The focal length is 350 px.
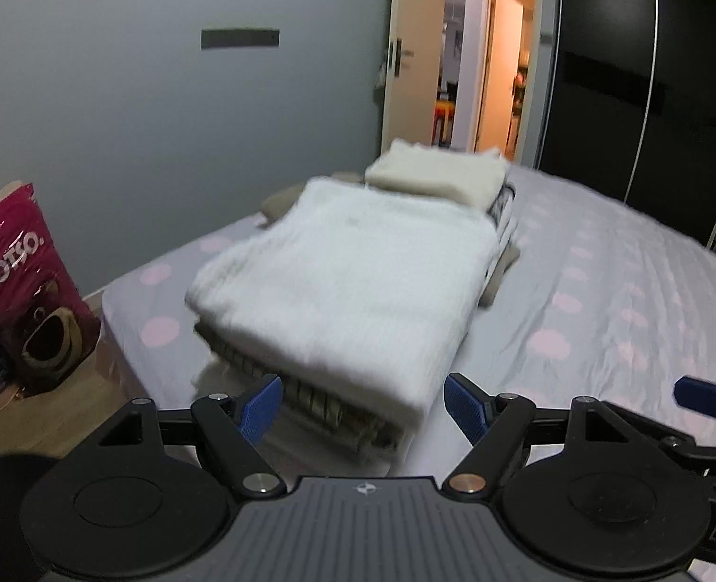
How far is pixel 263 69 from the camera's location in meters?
1.386

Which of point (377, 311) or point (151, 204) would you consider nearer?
point (377, 311)

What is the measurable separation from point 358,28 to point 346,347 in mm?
2106

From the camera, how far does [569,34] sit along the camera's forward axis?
165.5cm

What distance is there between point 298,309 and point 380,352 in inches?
3.09

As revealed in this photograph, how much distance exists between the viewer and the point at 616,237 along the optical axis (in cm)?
97.3

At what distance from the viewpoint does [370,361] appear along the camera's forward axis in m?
0.249

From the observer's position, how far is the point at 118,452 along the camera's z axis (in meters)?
0.058

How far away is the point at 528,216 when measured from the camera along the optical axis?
1.014 m

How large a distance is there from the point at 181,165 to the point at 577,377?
1569mm

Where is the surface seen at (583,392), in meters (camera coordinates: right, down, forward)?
(0.351, 0.159, 0.447)

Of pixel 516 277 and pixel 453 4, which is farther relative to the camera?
pixel 453 4

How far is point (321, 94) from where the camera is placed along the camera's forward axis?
1733 millimetres

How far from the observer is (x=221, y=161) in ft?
4.834

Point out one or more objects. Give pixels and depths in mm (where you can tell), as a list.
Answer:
- cream garment (438, 175): 572 mm
- pink Lotso bag (23, 288)
- white fluffy garment (344, 283)

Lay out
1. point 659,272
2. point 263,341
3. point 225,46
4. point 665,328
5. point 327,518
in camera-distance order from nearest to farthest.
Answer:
1. point 327,518
2. point 263,341
3. point 665,328
4. point 659,272
5. point 225,46

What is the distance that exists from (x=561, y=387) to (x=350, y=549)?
529 millimetres

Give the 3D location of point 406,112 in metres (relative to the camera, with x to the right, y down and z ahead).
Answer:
(0.343, -1.293, 2.284)
